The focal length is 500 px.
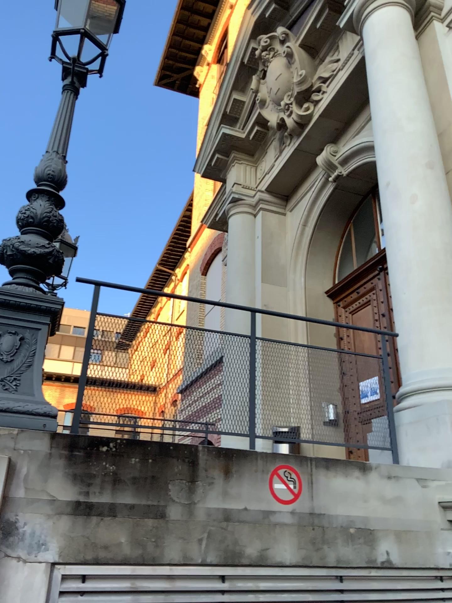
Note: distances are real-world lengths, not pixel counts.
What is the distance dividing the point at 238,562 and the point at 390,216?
3.18 m

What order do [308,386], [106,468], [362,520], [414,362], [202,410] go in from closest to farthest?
[106,468], [362,520], [202,410], [308,386], [414,362]

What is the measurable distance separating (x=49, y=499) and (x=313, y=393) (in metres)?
1.84

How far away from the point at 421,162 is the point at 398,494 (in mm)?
2872

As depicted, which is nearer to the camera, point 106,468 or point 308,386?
point 106,468

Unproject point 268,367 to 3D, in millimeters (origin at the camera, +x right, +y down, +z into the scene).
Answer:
(292, 487, 3350)

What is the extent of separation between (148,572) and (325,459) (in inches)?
45.2

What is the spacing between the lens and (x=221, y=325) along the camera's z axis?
11.0 ft

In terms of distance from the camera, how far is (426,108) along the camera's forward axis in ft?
15.4

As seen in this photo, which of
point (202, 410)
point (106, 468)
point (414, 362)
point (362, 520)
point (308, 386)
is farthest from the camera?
point (414, 362)

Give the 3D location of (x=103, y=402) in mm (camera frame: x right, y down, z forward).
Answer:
(-710, 629, 2908)

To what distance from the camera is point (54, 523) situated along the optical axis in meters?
2.20

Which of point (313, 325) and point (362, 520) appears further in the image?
point (313, 325)

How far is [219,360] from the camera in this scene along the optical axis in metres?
3.27

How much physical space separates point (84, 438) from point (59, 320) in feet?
2.43

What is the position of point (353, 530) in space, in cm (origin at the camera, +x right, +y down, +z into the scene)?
(69, 127, 268)

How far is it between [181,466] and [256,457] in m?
0.42

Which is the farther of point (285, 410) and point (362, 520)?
point (285, 410)

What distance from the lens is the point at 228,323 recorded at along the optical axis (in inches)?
133

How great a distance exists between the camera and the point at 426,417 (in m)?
3.52

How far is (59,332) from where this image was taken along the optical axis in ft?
9.22

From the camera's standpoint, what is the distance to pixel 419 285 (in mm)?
3967

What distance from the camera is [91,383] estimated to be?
114 inches
